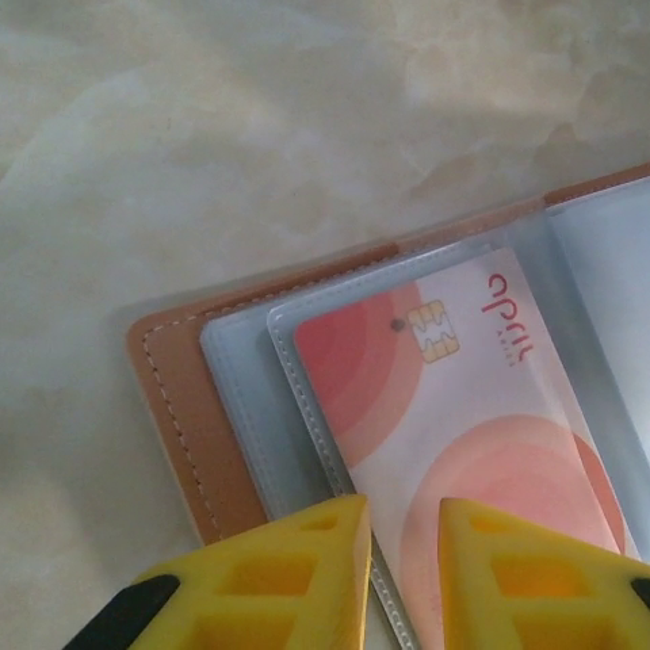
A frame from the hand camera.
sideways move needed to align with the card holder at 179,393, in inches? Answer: 1.6 to the left
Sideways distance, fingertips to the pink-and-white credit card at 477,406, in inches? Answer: 0.6 to the right
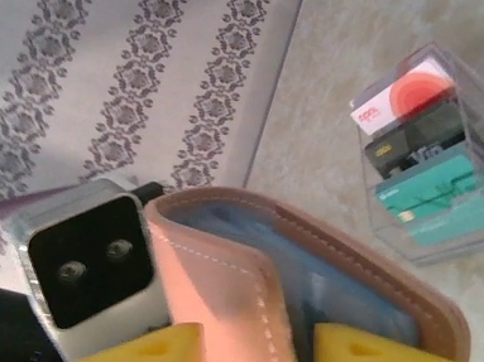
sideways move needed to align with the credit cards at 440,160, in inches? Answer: 4.6 to the right
